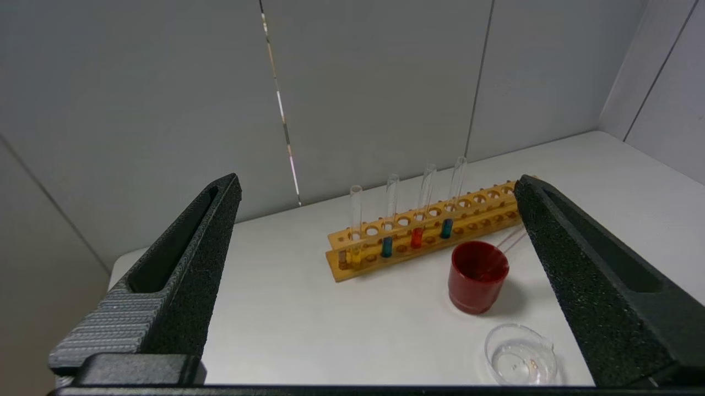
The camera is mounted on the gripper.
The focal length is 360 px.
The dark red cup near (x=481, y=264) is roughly 2.8in across.
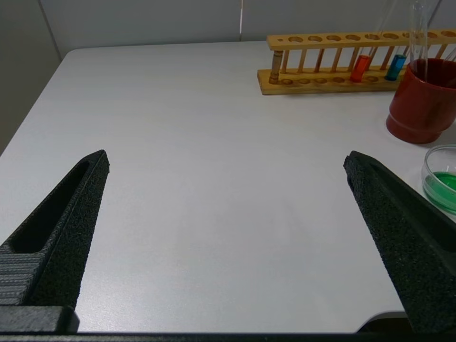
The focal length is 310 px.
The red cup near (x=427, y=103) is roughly 3.2in across.
